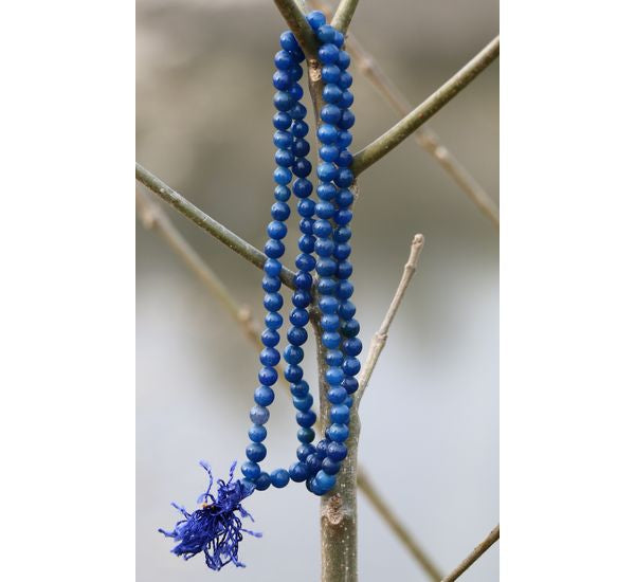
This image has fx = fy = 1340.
The 3D distance between the blue tassel seen at 214,523 and the thin twig seen at 389,316 comes to 12.6 cm.
From the lens, the beaded necklace seen at 329,294 is about 57.0 cm away.
From where the picture was taken, pixel 301,390 is about 58.9 cm away.
The distance from the camera to the thin twig seen at 389,316 is 61.7 cm.
The real-world distance between pixel 301,390 and the beaded necklace seen at 329,294 is approximately 4.8 cm.
